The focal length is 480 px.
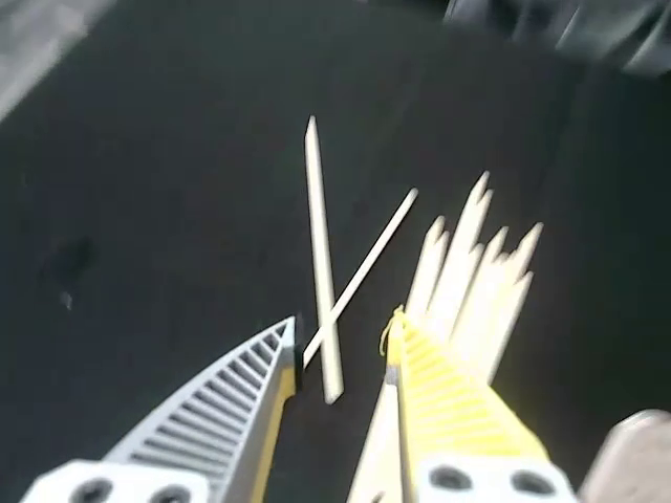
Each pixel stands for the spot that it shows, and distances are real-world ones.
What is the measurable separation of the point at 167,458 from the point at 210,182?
0.861 feet

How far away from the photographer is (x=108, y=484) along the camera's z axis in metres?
0.07

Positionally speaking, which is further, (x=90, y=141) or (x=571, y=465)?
(x=90, y=141)

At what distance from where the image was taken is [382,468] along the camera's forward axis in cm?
25.9

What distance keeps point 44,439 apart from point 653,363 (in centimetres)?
35.0

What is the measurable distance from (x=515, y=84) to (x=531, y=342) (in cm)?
17.8

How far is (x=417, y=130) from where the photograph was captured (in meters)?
0.33

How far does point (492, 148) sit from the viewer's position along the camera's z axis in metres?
0.32

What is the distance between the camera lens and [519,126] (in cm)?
32.1

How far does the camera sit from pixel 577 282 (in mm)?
282

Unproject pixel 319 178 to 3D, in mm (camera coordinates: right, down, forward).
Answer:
(-3, -45, 320)

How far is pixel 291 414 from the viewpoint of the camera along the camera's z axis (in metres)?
0.27

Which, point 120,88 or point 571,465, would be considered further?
point 120,88

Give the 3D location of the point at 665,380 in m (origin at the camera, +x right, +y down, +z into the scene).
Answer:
(0.187, 0.074, 0.260)

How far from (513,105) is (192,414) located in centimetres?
30.9

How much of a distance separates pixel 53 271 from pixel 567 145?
346 mm

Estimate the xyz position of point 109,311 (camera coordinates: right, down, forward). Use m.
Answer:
(-0.135, 0.042, 0.301)

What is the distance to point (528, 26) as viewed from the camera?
0.35 meters

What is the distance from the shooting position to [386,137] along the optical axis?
32.6 cm

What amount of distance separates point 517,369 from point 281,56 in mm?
269
